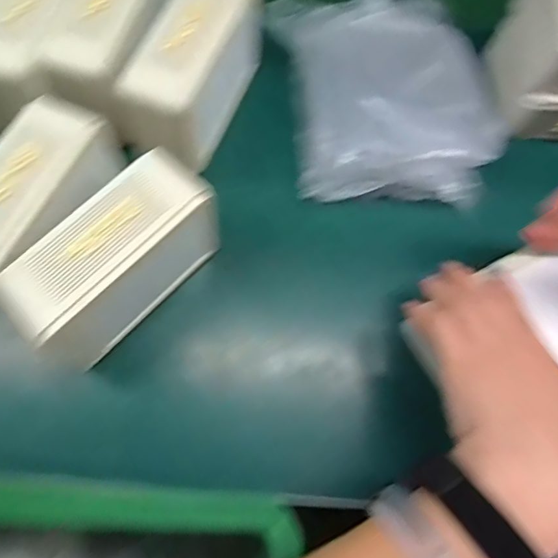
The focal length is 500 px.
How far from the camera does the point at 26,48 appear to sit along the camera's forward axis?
0.33m

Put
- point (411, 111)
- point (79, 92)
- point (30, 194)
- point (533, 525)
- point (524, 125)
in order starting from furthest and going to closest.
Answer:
1. point (524, 125)
2. point (411, 111)
3. point (79, 92)
4. point (30, 194)
5. point (533, 525)

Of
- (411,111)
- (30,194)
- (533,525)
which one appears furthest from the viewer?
(411,111)

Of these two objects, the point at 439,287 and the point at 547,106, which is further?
the point at 547,106

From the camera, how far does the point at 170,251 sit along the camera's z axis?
38.2 centimetres

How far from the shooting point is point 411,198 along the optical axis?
0.44m

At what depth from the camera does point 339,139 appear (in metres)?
0.40

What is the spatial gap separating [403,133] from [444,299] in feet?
0.45

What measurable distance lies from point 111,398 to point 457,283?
10.70 inches

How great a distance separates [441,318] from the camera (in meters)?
0.32

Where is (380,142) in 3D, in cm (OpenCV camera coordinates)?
(7.7, -10.7, 38.5)

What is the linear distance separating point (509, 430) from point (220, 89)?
296 mm

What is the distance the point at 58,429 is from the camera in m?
0.38

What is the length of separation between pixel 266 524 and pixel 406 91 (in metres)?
0.32

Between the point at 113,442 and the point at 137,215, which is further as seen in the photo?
the point at 113,442

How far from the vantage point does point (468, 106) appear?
0.41 meters

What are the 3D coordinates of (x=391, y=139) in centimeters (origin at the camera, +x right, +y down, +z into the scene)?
(8.5, -10.9, 38.7)

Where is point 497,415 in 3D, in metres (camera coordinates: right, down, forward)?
(0.108, 0.066, 0.273)

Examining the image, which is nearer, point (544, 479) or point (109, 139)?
point (544, 479)

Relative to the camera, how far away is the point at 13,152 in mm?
305

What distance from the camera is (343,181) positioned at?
39.9 centimetres

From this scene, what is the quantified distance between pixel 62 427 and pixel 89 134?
0.729 ft

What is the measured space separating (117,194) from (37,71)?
0.415ft
